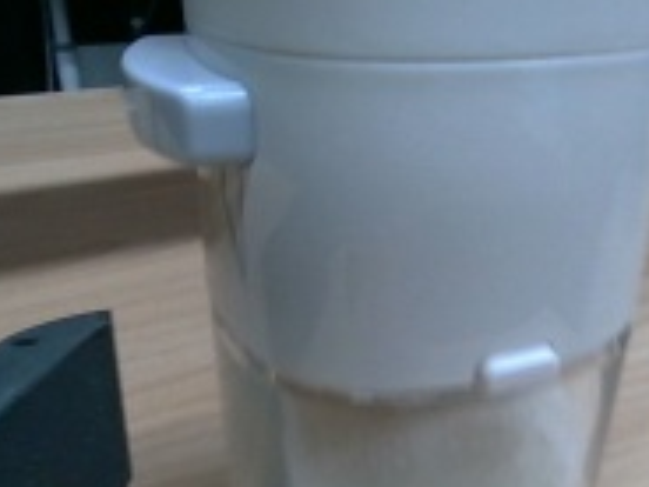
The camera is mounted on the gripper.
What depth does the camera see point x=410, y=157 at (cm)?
about 9.2 cm
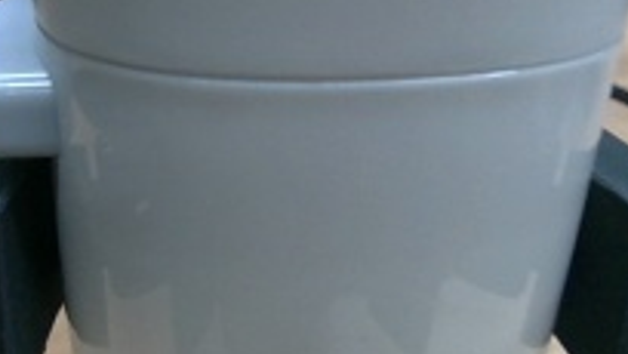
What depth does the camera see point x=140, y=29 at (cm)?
about 5.5 cm
